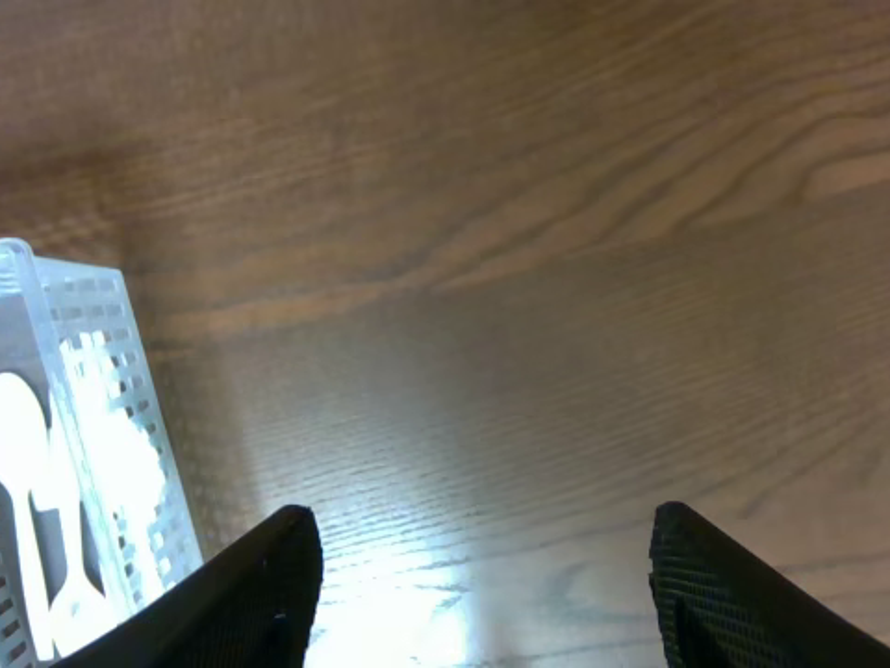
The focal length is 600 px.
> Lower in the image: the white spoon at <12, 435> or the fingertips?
the fingertips
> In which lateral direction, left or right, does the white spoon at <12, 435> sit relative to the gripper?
left
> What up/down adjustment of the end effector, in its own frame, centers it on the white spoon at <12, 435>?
down by 123 mm
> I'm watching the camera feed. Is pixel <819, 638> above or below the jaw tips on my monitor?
below
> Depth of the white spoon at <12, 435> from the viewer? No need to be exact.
around 338 mm
